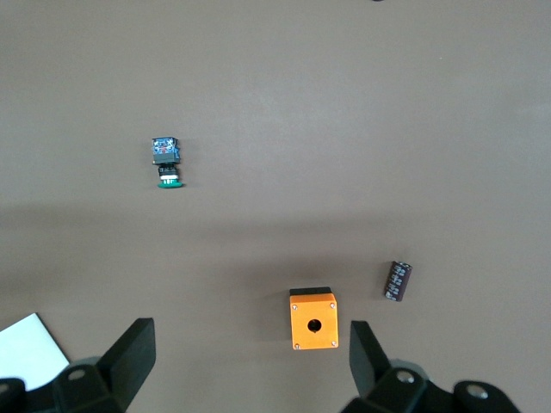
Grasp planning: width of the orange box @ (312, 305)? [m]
Best guess: 0.072 m.
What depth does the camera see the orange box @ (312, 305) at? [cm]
Close to 52.1 cm.
